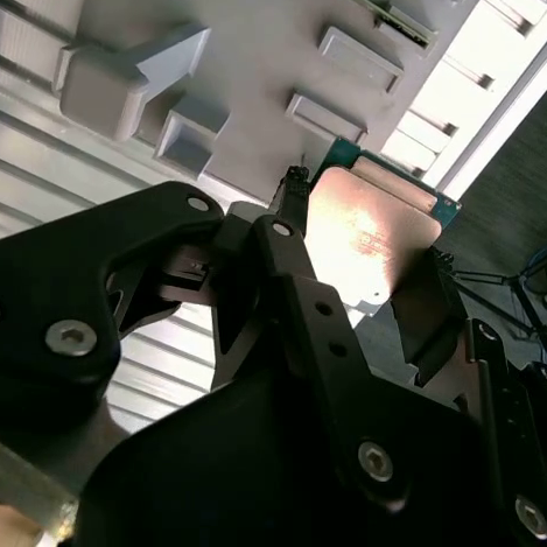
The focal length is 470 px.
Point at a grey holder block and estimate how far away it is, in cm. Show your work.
Location: (349, 54)
Endpoints: (323, 37), (395, 83)
Size in the image = √((395 - 323)² + (83 - 37)²) = 85 px
Physical size ≈ 5.5 cm
Distance from the camera = focal length × physical size / size in the image = 470 × 5.5 / 85 = 30.4 cm
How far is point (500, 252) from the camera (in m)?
1.382
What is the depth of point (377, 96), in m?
0.319
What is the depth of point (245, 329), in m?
0.096
